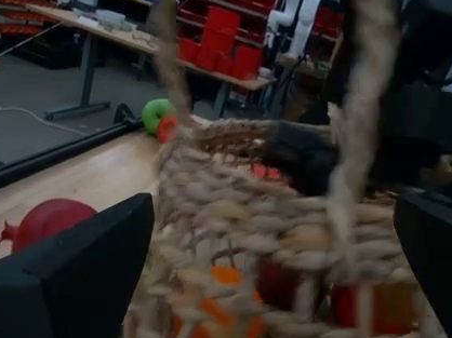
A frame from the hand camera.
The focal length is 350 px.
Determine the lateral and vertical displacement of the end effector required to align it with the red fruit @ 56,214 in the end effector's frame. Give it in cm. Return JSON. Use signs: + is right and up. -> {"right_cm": -18.8, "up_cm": -10.9}
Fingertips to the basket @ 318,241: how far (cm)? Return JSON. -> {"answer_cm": 5.3}
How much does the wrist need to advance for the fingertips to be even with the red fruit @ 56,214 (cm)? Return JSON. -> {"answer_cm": 18.5}
